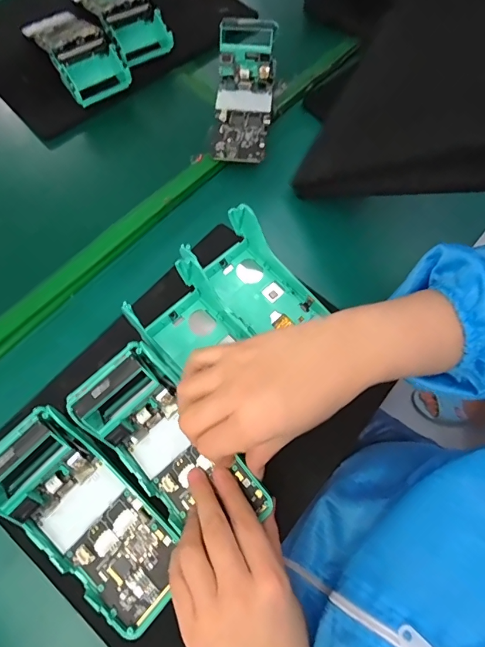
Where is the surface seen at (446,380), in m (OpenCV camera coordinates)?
(0.164, 0.047, 0.330)

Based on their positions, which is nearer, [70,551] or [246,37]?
[70,551]

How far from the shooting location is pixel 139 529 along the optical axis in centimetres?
32.3

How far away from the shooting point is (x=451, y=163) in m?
0.292

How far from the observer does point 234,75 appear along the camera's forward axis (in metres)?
0.506

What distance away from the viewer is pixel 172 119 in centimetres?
51.1

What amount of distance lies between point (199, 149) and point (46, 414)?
1.123 ft

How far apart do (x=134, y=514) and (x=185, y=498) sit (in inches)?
1.67

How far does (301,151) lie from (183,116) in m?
0.159

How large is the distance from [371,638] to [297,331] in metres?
0.182

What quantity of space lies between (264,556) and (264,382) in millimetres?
120

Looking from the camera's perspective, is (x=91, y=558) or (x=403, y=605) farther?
(x=91, y=558)

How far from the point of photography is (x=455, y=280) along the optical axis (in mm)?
306

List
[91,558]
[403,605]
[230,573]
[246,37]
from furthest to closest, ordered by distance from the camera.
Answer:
[246,37]
[91,558]
[230,573]
[403,605]

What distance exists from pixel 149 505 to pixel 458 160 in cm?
34.5

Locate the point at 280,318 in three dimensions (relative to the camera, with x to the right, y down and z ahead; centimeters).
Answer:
(3.7, -0.5, 40.7)

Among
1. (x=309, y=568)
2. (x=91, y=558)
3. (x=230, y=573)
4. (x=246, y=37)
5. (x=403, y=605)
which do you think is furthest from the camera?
(x=246, y=37)

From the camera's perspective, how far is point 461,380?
32.9 centimetres

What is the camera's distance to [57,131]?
50.1 cm

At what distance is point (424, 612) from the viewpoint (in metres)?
0.226

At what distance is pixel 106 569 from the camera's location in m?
0.311

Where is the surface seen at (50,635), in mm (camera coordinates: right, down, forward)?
(-194, 315, 401)

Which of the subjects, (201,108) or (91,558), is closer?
(91,558)
